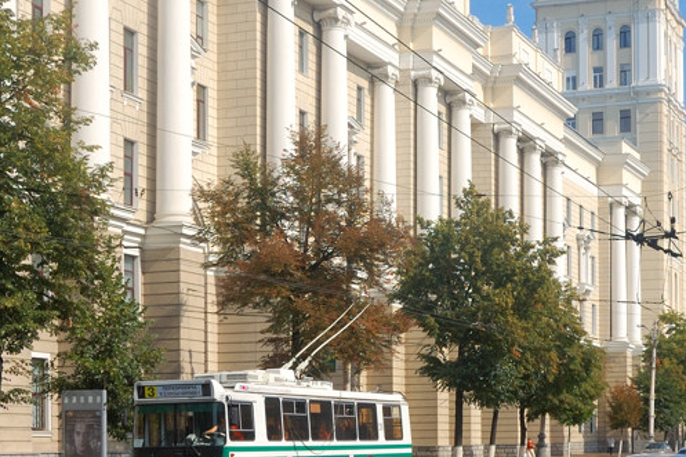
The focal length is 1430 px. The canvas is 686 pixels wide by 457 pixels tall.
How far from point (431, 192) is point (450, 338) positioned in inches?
572

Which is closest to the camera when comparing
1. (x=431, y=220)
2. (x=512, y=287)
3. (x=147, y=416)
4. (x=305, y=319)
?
(x=147, y=416)

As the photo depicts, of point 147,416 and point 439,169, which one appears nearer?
point 147,416

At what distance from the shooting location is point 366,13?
66422 mm

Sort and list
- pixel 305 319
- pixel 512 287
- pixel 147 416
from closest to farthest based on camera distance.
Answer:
pixel 147 416
pixel 305 319
pixel 512 287

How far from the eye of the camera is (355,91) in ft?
217

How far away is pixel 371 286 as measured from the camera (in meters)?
46.7

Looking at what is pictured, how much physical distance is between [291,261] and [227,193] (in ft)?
14.7

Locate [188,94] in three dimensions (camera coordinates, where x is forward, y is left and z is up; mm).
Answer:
(50382, 5414, 4708)

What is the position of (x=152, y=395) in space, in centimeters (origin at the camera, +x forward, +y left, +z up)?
(3109, 406, -356)

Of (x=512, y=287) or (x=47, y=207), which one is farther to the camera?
(x=512, y=287)

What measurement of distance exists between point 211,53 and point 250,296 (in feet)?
44.8

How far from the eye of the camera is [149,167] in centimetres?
5008

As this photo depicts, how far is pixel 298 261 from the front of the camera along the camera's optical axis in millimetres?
45028

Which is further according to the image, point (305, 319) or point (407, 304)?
point (407, 304)

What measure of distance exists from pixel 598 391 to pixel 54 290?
38359mm

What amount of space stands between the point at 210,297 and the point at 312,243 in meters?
6.05

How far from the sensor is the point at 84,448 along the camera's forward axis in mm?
32829

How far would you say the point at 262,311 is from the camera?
4760 centimetres

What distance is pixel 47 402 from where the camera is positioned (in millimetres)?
43088

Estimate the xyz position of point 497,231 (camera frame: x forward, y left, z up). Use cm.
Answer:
(5806, -631, -12)

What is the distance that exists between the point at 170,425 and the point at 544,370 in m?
30.5

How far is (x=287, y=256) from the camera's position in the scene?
44.2 metres
